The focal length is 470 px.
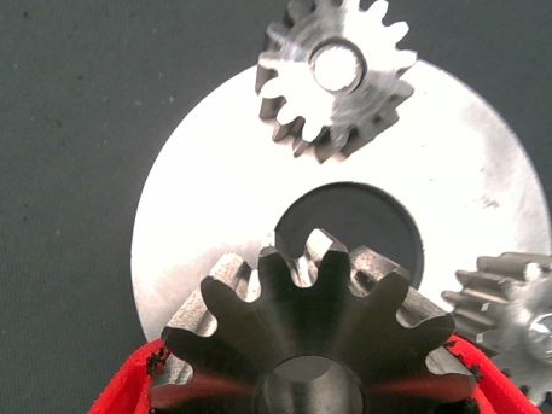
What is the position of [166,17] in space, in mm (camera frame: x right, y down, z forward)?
(-36, -63, 154)

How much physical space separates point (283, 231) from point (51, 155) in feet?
0.260

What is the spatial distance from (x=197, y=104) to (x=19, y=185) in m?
0.063

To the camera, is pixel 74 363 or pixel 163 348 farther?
pixel 74 363

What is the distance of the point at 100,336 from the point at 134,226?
0.126 ft

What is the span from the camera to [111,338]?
147 millimetres

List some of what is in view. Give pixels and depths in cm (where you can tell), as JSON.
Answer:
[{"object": "larger gear", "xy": [313, 361]}, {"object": "round plate", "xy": [219, 204], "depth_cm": 14.5}]

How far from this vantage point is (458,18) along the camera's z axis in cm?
16.2

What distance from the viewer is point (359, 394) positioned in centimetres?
7.2

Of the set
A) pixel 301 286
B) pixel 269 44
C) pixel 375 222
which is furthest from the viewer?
pixel 375 222

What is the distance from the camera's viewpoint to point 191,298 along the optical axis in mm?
81

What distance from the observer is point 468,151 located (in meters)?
0.152

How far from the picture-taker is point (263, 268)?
68 millimetres

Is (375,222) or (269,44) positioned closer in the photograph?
(269,44)

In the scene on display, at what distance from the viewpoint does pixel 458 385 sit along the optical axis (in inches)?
2.74

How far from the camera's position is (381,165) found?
14.9 centimetres

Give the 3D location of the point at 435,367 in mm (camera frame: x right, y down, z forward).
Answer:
(25, 25, 71)

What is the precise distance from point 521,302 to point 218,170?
95 millimetres
